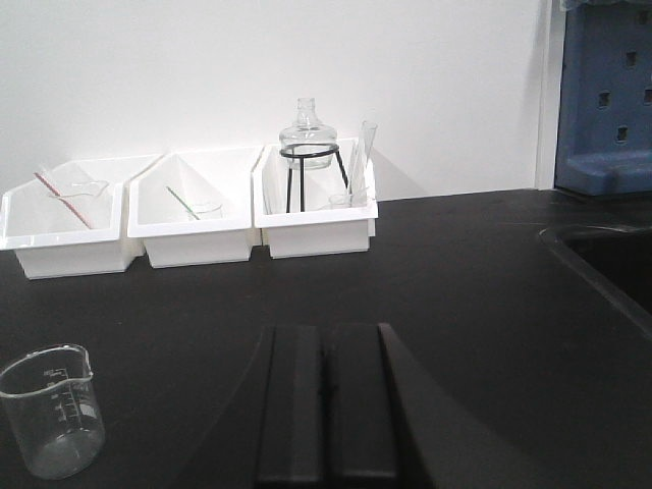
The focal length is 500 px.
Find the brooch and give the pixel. no brooch visible
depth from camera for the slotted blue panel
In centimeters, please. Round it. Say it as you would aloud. seventy-eight centimetres
